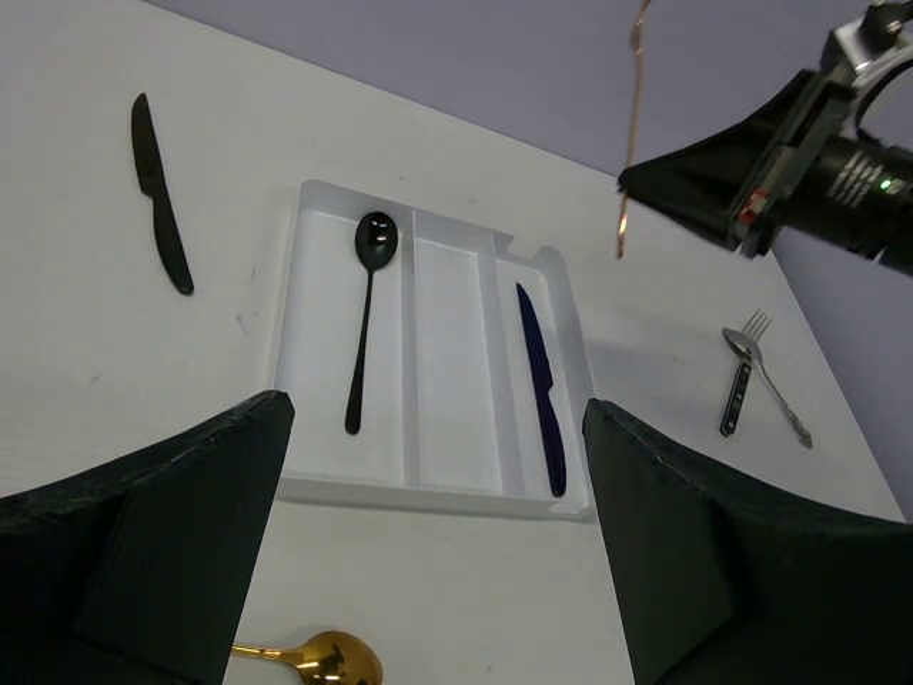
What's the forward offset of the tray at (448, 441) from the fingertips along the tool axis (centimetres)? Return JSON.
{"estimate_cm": 13.5}
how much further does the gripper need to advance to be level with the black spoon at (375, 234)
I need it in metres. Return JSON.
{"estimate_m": 0.294}
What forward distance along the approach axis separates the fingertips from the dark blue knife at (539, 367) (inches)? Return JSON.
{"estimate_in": 8.9}
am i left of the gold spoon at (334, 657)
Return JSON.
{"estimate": false}
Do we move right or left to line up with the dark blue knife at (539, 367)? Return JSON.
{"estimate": "right"}
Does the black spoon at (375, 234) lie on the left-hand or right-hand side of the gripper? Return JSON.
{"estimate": "left"}
